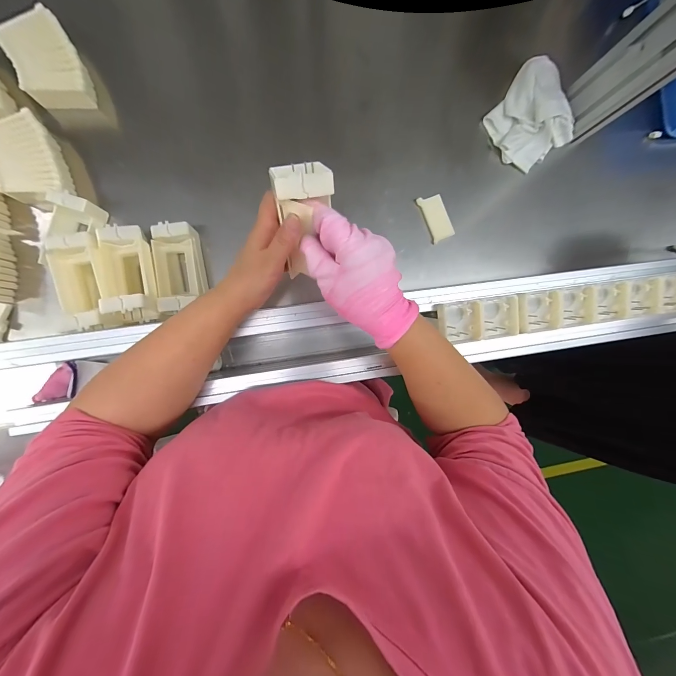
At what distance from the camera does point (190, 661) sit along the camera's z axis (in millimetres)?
145

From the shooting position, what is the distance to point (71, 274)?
1.283 feet

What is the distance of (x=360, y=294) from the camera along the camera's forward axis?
0.263 metres

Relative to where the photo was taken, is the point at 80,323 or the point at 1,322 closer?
the point at 80,323

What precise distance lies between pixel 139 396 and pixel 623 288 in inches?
23.25

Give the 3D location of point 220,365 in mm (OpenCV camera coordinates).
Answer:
(-175, 41, 454)

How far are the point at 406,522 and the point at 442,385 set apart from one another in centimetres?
14.1

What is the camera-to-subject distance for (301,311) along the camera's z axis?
37.9 centimetres

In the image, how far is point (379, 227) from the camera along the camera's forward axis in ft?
1.706

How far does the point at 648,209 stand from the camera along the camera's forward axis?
0.621m

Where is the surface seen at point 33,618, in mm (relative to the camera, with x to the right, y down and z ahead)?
(-146, 134, 147)

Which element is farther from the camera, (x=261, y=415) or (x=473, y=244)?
(x=473, y=244)

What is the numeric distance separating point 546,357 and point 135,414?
123.4 cm

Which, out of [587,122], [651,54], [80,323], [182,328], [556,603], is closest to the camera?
[556,603]

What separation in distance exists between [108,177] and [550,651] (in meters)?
0.682

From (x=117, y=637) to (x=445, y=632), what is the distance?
16.2 centimetres

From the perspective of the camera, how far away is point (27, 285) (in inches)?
18.40

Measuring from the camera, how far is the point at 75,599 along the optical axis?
0.154 meters

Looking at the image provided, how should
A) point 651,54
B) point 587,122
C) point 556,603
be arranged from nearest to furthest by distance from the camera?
point 556,603, point 651,54, point 587,122

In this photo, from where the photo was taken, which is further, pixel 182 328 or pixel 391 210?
pixel 391 210

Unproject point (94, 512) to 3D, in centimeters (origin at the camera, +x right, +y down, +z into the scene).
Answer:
(-16.2, 11.6, 20.4)

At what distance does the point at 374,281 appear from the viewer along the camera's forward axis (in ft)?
0.852

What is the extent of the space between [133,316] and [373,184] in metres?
0.424
